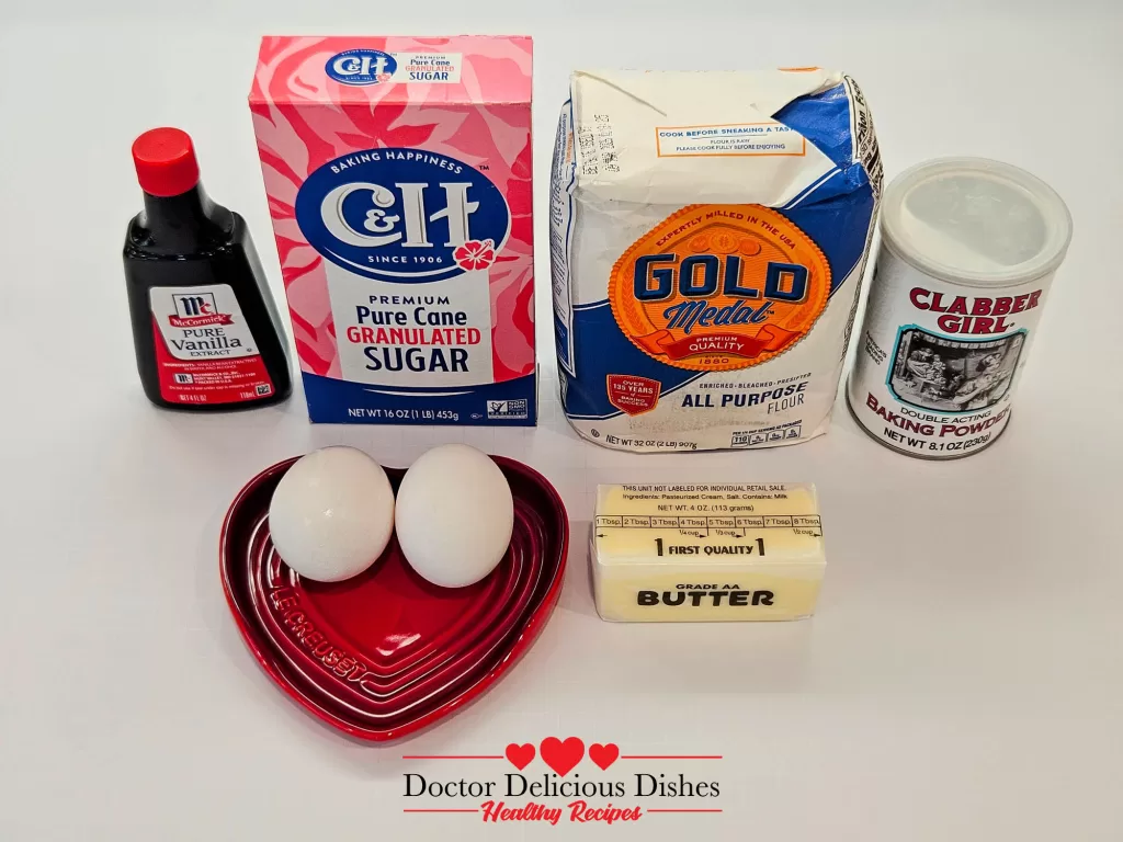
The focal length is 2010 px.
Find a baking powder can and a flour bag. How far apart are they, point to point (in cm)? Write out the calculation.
Baking powder can: at (954, 305), depth ≈ 71.2 cm
Flour bag: at (709, 253), depth ≈ 69.7 cm
Gap across the image ≈ 9.0 cm
Depth gap = 71.2 - 69.7 = 1.5 cm
Total distance = sqrt(gap across the image^2 + depth gap^2) = sqrt(9.0^2 + 1.5^2) = 9.1 cm
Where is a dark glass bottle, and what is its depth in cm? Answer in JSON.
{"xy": [196, 292], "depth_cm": 73.6}
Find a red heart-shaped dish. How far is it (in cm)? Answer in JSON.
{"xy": [392, 614], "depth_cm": 70.6}
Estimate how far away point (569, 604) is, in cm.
71.6
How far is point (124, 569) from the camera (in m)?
0.729
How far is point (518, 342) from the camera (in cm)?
74.9
